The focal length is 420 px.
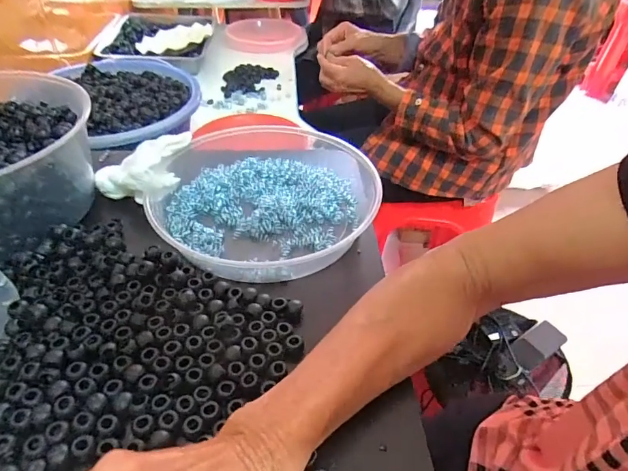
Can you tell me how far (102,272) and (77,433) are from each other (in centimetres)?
14.1

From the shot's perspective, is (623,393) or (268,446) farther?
(623,393)

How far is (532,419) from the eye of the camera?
0.380m

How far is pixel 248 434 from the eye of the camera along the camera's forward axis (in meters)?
0.220

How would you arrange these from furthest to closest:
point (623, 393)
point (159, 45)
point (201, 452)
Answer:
point (159, 45) > point (623, 393) > point (201, 452)

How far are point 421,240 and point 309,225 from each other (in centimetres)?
118.8

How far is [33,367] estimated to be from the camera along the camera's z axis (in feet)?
0.952

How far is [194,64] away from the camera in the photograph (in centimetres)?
97.1

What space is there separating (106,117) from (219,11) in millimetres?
792

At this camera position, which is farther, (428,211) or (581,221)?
(428,211)

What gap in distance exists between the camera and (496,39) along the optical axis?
2.209 feet

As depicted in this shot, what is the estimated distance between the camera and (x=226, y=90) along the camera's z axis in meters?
0.917

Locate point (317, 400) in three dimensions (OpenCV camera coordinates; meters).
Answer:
(0.002, 0.094, 0.238)

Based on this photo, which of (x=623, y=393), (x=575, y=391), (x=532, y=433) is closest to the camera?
(x=623, y=393)

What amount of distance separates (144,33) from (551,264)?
1.182 m

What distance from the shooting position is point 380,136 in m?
0.911

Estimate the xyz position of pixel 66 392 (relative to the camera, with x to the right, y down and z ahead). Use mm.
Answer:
(-169, 107, 279)

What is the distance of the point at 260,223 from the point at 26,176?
0.206m

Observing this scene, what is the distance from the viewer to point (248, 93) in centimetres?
92.0

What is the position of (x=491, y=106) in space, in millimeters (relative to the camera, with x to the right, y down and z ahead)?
(296, -213, 729)

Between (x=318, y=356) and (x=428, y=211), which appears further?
(x=428, y=211)

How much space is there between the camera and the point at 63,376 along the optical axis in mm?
287

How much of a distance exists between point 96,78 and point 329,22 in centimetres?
96.8
